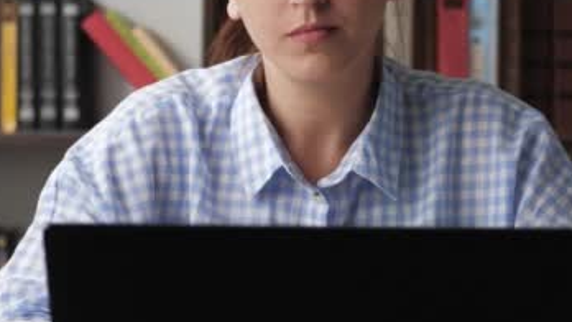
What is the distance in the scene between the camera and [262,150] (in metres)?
1.40

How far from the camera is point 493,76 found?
2806 mm

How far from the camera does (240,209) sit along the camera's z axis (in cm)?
143

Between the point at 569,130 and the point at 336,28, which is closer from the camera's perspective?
the point at 336,28

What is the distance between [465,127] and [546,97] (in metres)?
1.46

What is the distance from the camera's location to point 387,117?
1437 millimetres

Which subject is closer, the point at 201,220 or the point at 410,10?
the point at 201,220

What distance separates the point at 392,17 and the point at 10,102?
86 centimetres

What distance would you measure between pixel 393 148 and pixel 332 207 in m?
0.09

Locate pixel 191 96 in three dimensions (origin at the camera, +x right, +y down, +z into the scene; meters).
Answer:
(-0.11, -0.07, 1.48)

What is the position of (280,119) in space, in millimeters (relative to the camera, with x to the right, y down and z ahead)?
(-6, -47, 1450)

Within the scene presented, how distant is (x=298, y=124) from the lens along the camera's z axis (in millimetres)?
1445

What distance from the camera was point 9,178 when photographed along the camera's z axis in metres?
3.08

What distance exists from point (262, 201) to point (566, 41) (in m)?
1.60

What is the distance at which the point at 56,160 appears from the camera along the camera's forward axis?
3050mm

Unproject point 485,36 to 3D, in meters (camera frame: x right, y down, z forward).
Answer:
(0.44, -0.27, 2.84)

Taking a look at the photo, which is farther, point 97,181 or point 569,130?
point 569,130

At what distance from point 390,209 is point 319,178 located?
9 cm

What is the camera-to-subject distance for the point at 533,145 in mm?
1462

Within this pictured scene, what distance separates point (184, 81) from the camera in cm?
151

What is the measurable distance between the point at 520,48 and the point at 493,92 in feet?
4.59
